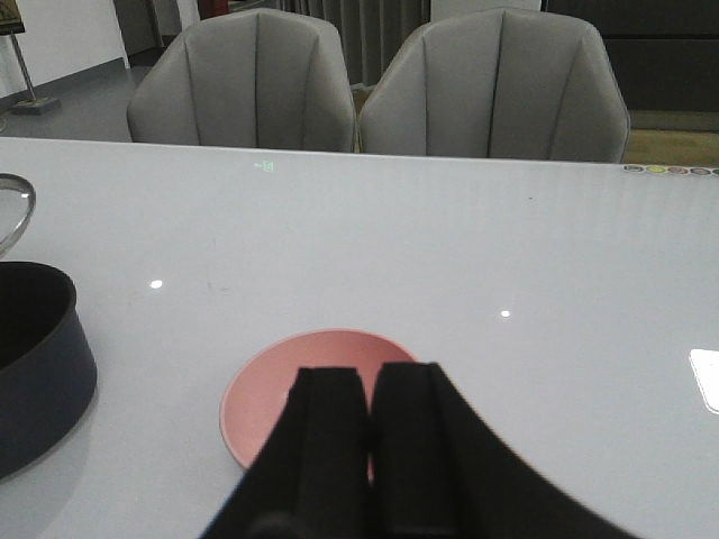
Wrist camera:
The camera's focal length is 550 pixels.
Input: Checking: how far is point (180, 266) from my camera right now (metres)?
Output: Depth: 0.615 metres.
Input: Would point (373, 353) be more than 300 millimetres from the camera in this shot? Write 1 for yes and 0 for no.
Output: 1
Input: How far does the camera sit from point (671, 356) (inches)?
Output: About 18.0 inches.
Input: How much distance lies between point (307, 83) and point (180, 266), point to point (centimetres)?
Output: The distance is about 62.9 centimetres.
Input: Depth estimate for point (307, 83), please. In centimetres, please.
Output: Depth: 112.1 centimetres.
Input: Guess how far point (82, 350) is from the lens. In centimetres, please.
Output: Roughly 43.0 centimetres.
